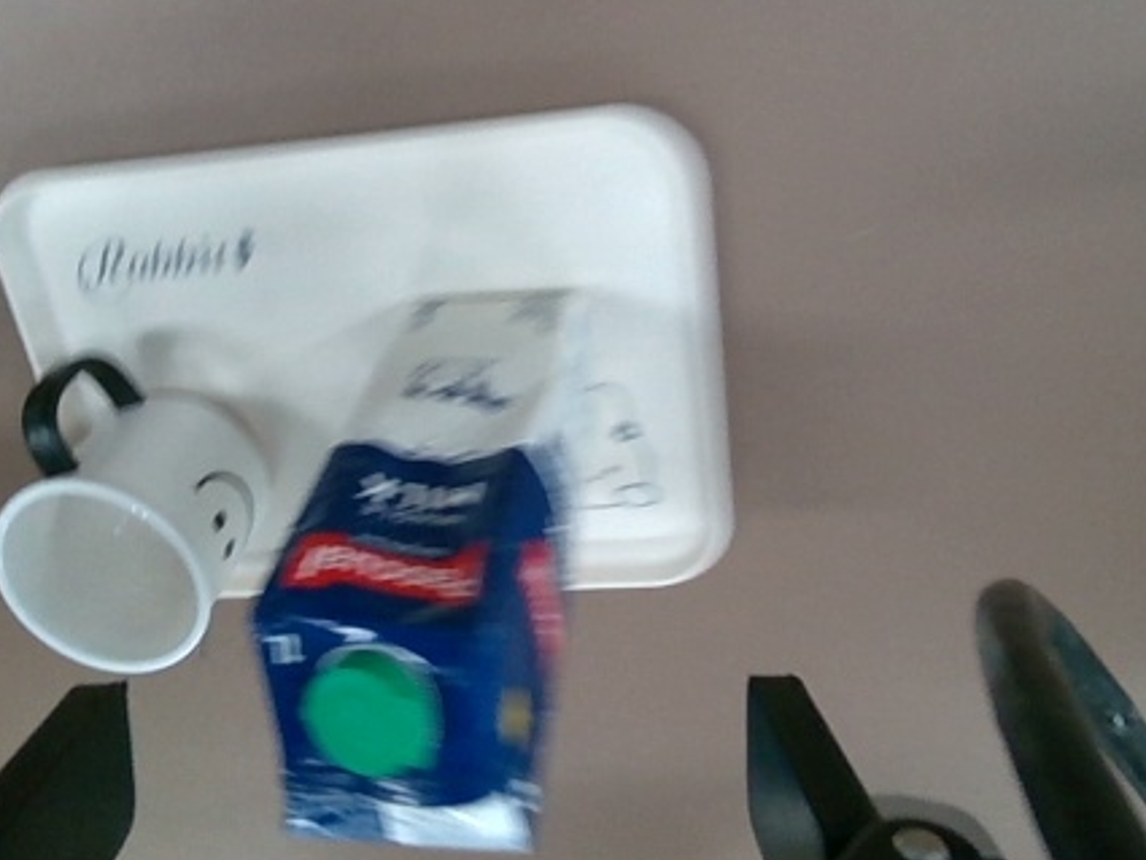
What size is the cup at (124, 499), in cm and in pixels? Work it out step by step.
Actual size ~ 12.1 cm
Edge pixels: (61, 652), (170, 390)
Size in the image = sqrt((170 - 61)**2 + (652 - 390)**2) = 284 px
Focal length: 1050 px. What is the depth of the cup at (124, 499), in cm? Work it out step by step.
Distance from the camera = focal length * actual size / size in the image = 1050 * 12.1 / 284 = 44.7 cm
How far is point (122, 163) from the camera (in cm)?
44.5
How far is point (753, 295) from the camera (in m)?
0.426
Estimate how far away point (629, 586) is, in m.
0.488
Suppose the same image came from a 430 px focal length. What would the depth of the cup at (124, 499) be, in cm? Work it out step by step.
Distance from the camera = focal length * actual size / size in the image = 430 * 12.1 / 284 = 18.3 cm
